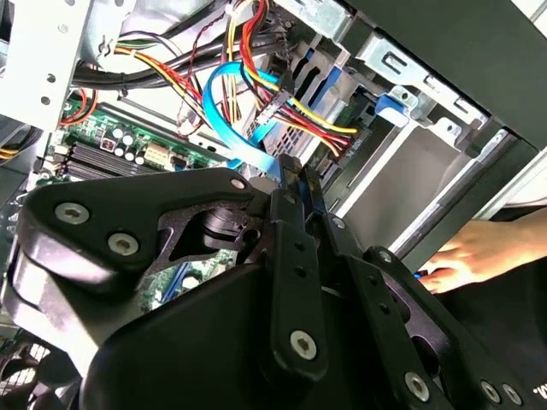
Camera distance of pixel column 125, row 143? It's 29.3 cm away.
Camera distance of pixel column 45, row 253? It's 6.6 cm away.
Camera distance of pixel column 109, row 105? It's 29.0 cm away.
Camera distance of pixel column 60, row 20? It's 12.2 cm away.
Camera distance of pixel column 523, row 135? It's 17.4 cm away.
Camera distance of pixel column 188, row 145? It's 32.0 cm away.
